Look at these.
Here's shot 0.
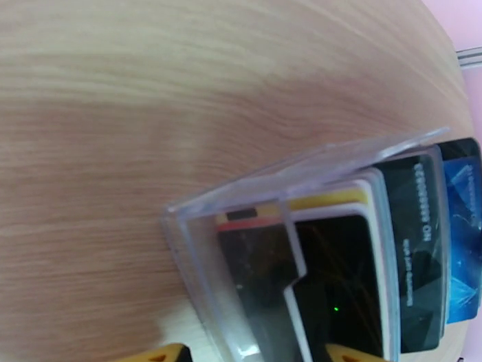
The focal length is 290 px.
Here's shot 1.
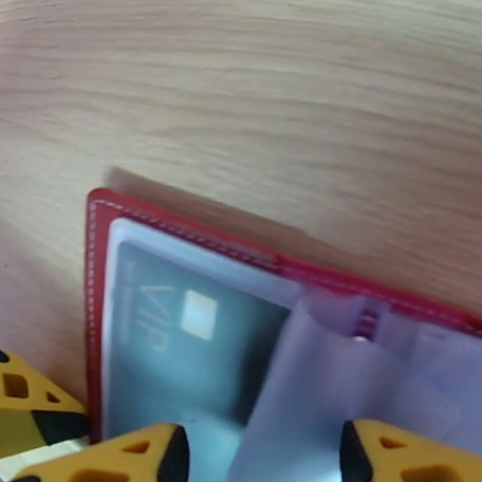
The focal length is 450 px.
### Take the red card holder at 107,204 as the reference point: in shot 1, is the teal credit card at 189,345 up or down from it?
Down

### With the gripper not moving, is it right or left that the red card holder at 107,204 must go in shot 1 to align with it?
Right

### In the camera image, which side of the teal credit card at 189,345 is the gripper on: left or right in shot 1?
Right

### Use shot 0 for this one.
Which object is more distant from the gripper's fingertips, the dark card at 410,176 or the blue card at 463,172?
The blue card

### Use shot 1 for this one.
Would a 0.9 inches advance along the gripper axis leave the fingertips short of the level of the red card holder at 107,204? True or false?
True

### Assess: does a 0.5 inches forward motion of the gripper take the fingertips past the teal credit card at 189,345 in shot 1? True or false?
False

